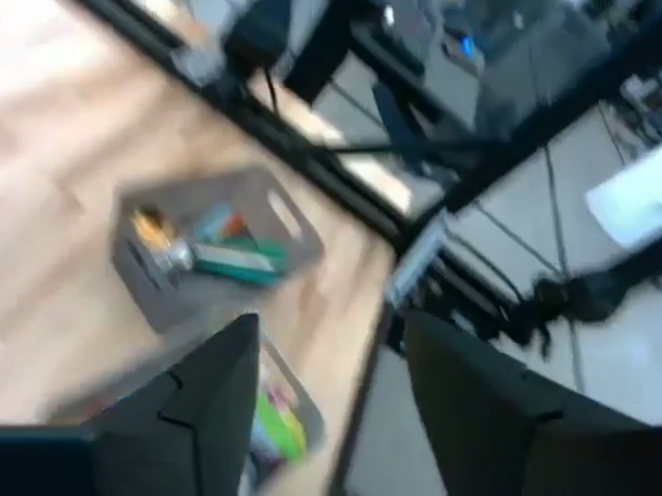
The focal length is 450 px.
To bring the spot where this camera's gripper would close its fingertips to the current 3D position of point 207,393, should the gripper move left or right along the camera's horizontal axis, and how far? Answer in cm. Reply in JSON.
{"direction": "left", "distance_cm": 1.9}

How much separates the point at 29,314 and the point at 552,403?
40.9 centimetres

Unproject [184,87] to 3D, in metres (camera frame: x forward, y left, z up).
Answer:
(0.641, 0.216, 0.236)

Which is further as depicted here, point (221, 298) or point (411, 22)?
point (411, 22)

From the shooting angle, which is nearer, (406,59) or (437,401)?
(437,401)

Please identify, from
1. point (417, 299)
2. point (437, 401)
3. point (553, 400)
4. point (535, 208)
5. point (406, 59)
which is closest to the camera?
point (553, 400)

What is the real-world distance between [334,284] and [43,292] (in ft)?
1.116

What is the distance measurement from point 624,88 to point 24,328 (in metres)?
0.638

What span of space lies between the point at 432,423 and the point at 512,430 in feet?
0.094

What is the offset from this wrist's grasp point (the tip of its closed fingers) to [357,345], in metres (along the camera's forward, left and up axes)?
(0.450, -0.031, -0.101)

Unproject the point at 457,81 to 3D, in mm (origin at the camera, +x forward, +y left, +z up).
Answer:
(1185, -323, 429)

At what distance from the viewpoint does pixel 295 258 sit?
51.8 centimetres

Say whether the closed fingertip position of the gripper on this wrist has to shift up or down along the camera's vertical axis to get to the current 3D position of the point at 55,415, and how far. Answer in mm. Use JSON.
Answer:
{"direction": "down", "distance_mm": 111}

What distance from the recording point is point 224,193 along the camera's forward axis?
0.526 metres

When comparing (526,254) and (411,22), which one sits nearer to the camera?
(411,22)

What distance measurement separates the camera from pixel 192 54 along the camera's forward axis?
658 mm

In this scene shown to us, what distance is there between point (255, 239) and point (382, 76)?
65.9cm

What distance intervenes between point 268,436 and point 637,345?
3398mm

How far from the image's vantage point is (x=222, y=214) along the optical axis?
0.533m

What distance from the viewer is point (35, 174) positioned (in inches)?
16.85

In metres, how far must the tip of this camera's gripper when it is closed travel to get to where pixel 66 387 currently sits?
0.331

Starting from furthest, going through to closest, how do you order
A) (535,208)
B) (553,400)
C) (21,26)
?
1. (535,208)
2. (21,26)
3. (553,400)

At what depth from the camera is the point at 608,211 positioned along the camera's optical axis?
366.4 centimetres

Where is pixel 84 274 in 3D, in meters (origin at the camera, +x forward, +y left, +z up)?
(0.403, 0.233, -0.025)

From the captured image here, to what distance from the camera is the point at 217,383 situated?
68mm

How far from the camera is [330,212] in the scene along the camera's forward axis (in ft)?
2.218

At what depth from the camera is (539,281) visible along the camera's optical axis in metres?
0.727
